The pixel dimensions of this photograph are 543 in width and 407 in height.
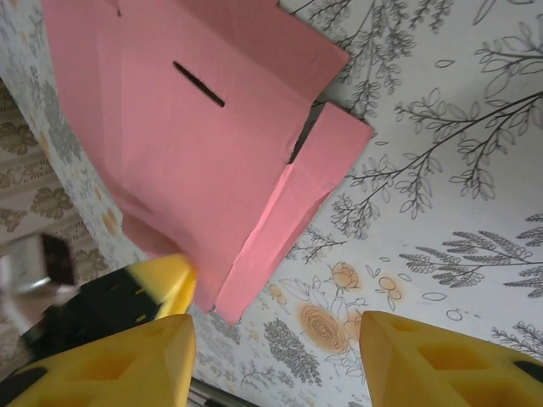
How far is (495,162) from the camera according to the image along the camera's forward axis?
0.370 ft

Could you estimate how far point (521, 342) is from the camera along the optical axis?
5.22 inches

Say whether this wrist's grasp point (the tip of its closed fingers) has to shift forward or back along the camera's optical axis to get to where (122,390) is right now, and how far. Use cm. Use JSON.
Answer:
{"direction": "back", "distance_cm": 3.7}

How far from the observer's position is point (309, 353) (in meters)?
0.249

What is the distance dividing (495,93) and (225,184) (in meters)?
0.144

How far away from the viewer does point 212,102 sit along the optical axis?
0.591ft

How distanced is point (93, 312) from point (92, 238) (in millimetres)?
532

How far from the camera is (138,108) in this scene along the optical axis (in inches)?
9.16

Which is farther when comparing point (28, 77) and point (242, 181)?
point (28, 77)

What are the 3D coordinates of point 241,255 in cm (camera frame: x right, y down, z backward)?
(-2.3, 3.6, -23.0)

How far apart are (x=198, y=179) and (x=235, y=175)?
0.036m

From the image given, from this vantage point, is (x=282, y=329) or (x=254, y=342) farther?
(x=254, y=342)

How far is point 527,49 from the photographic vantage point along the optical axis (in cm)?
9.5

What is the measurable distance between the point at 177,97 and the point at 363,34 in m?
0.117

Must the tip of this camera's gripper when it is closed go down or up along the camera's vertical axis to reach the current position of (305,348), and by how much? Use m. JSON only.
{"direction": "down", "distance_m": 0.074}

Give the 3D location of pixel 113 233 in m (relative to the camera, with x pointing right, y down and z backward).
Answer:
(-0.239, 0.045, -0.491)

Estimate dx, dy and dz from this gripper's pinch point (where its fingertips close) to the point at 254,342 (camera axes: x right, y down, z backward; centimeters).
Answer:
(-1.9, 9.5, -21.5)

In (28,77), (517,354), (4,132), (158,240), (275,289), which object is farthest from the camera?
(4,132)

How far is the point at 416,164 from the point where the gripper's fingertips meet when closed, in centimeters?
8.5

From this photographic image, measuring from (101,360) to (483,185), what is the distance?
0.129 metres

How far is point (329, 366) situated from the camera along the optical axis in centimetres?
23.8

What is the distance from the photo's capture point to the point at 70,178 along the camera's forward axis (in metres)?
0.533

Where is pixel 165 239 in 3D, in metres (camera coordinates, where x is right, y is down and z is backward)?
(-0.097, 0.033, -0.297)

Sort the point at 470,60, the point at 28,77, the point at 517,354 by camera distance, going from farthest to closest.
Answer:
the point at 28,77 > the point at 470,60 > the point at 517,354

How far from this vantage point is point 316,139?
0.505 feet

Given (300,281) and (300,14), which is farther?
(300,281)

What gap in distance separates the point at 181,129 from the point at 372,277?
5.65 inches
